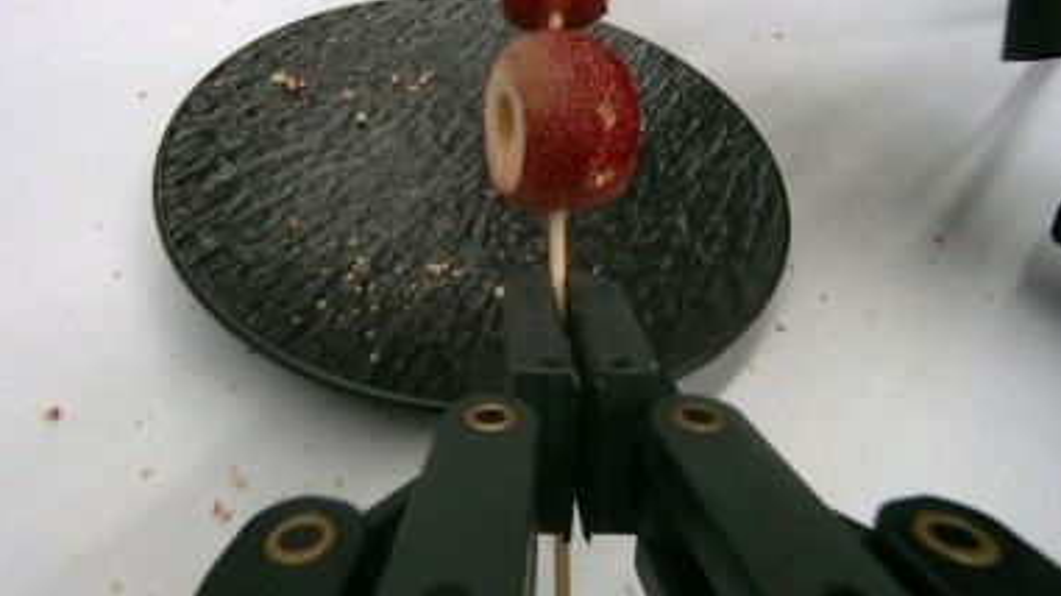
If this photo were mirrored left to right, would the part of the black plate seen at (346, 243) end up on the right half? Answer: yes
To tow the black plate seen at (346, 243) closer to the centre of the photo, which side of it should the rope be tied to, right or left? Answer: right
